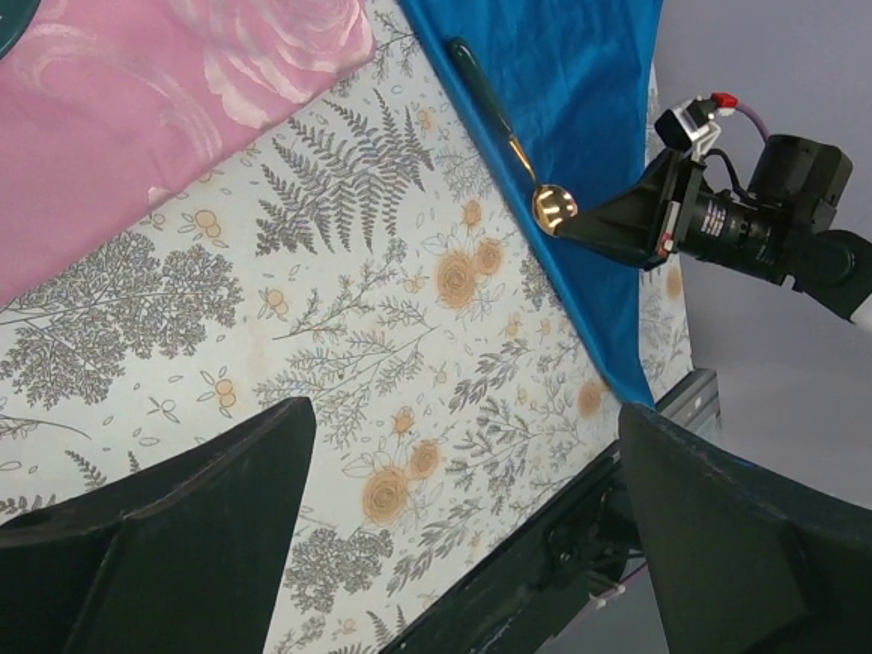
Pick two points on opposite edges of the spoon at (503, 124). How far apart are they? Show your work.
True size ≈ 17.2 cm
Opposite edges: (452, 39), (562, 222)
Size in pixels = √((562 − 452)² + (222 − 39)²) = 214 px
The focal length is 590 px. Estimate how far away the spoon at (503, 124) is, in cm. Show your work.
Depth = focal length × true size ÷ size in pixels = 590 × 17.2 ÷ 214 = 47.4 cm
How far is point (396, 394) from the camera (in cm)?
43.0
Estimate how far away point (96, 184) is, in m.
0.28
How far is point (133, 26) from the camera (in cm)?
28.6
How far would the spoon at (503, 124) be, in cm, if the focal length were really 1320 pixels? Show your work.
Depth = focal length × true size ÷ size in pixels = 1320 × 17.2 ÷ 214 = 106.1 cm
